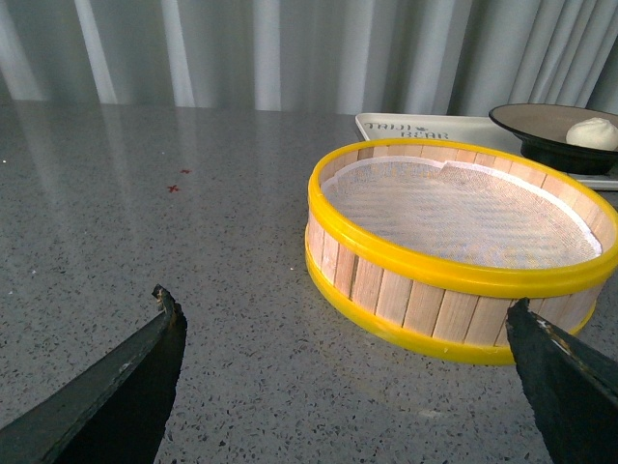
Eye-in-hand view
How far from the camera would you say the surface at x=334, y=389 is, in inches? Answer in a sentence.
The surface at x=334, y=389 appears at a camera distance of 8.4 in.
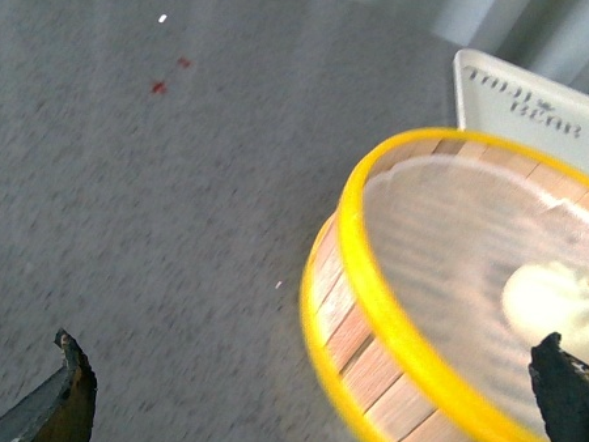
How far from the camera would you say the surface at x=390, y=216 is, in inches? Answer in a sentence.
The surface at x=390, y=216 appears at a camera distance of 12.0 in.
